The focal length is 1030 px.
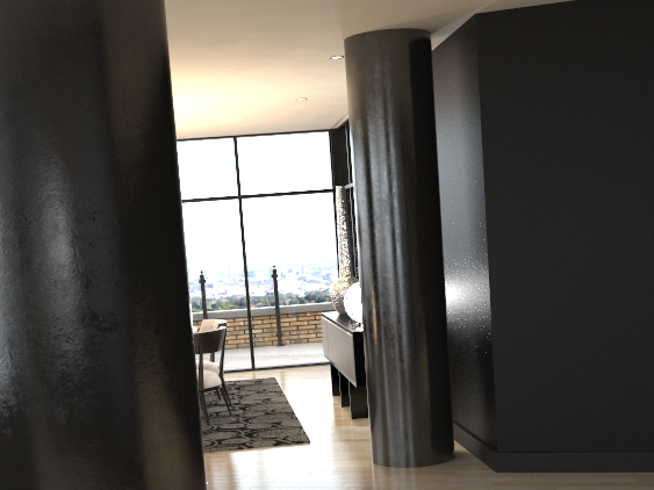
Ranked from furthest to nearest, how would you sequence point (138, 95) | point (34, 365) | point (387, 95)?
point (387, 95) > point (138, 95) > point (34, 365)

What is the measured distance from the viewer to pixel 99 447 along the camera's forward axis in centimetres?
283

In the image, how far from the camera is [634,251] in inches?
235

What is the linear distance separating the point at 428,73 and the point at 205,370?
3.53 meters

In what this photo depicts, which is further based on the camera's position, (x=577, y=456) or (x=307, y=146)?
(x=307, y=146)

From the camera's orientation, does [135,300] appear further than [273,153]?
No

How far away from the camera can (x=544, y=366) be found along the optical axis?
6.11m

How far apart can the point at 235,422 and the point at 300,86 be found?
2819 millimetres

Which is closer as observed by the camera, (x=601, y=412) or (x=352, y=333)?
(x=601, y=412)

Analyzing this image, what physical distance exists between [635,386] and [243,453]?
111 inches

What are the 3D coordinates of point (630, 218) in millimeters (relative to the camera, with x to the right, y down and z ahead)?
(1737, -142, 5970)

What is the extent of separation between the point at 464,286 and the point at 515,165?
101 centimetres

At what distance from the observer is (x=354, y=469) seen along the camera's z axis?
21.4 ft

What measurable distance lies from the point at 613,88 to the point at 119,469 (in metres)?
4.12

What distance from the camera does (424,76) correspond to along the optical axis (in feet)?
21.5

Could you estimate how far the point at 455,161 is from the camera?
683 cm

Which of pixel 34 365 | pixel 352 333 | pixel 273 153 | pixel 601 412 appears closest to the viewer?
pixel 34 365

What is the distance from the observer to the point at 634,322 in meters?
5.97

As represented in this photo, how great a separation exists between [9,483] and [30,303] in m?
0.50

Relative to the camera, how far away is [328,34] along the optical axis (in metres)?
6.47

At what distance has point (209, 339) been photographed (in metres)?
8.51

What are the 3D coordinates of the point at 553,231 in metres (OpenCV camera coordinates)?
(1.33, -0.07, 6.09)

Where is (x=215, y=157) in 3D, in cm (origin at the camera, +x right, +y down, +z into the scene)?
(-129, -100, 1199)
